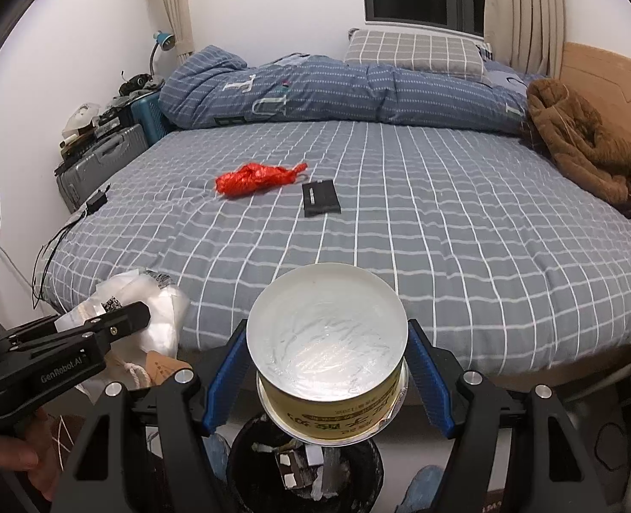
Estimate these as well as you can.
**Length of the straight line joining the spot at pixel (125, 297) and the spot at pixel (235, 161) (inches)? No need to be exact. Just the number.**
23

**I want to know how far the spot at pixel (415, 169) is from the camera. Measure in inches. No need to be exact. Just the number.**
21

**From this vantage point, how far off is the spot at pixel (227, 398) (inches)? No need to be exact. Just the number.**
3

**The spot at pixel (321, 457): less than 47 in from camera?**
yes

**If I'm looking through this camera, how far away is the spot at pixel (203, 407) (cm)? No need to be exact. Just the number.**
6

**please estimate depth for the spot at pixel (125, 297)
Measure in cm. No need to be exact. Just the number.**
15

